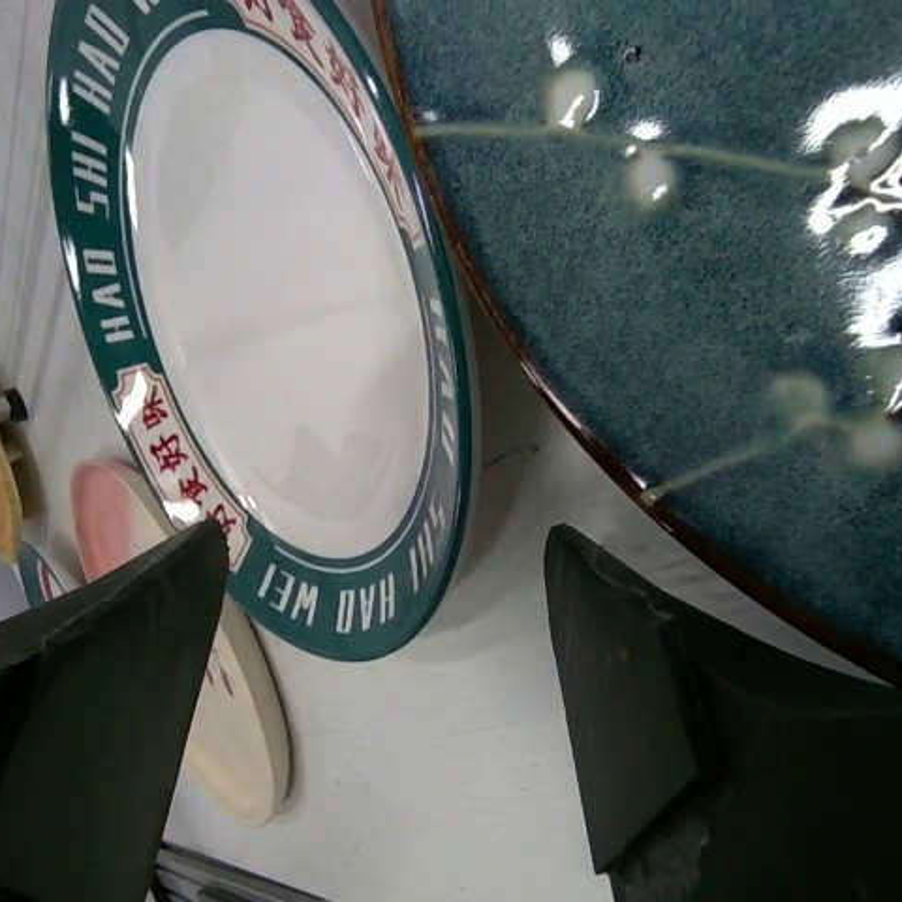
> Pushing the green-rimmed plate @ (262, 282) leftward: does that bring it nearer the image centre?
no
> Splitting the image down the middle and listing items per half, on which half's list, left or right, does the green-rimmed plate @ (262, 282) appear?
left
